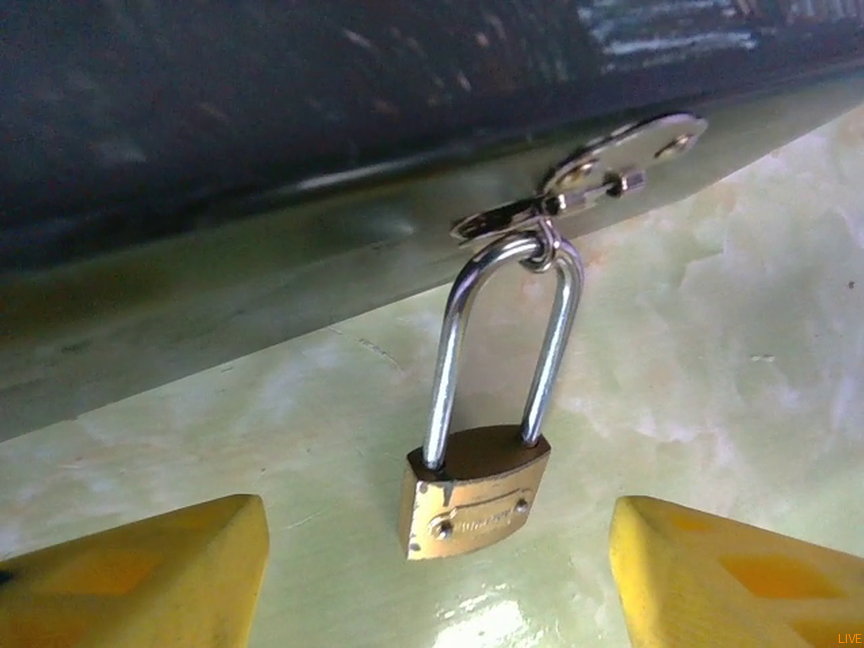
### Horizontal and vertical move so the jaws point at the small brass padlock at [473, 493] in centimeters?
0.7 centimeters to the right; 0.6 centimeters down.

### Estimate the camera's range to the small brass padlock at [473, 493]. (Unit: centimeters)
10.2 centimeters.

